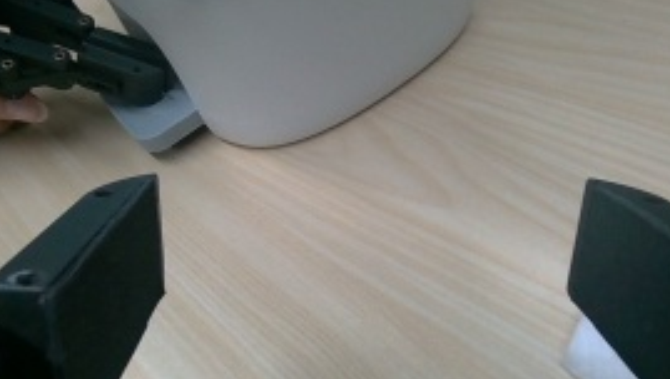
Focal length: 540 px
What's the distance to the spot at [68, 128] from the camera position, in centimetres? 31.3 centimetres.
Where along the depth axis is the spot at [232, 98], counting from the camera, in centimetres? 24.4 centimetres.
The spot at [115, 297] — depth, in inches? 3.1 inches.
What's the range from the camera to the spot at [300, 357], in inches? 7.8 inches.
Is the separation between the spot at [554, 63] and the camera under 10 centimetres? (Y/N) N.
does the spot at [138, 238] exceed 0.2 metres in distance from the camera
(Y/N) N.
